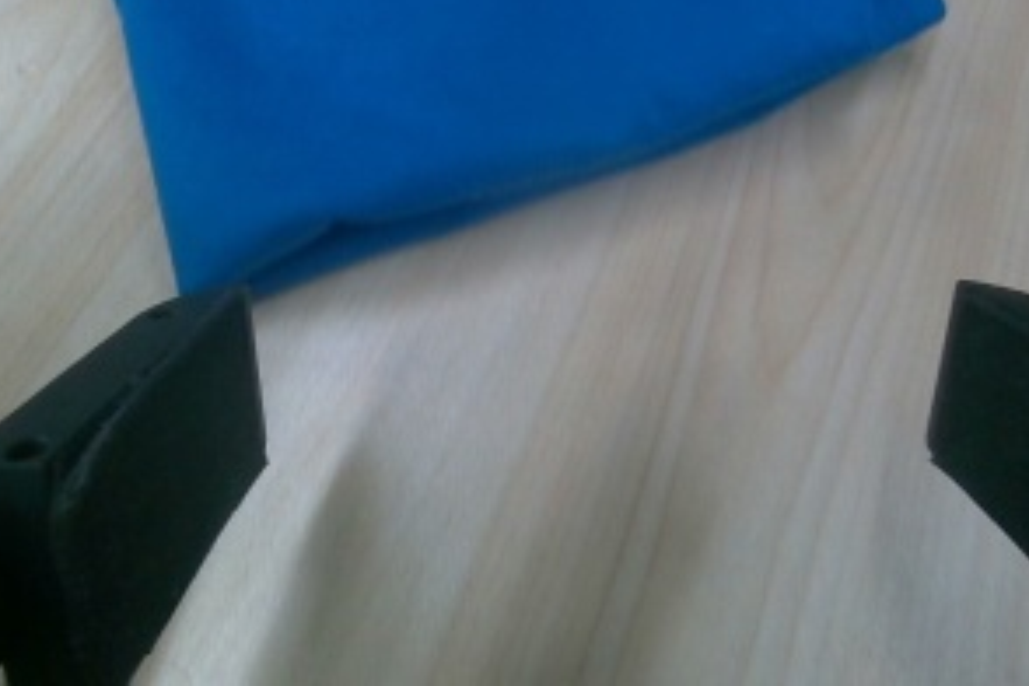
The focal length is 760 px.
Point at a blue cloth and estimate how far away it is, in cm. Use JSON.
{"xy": [442, 26], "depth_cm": 15.4}
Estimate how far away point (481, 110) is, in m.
0.143
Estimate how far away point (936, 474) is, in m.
0.132
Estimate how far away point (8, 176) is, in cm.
14.6
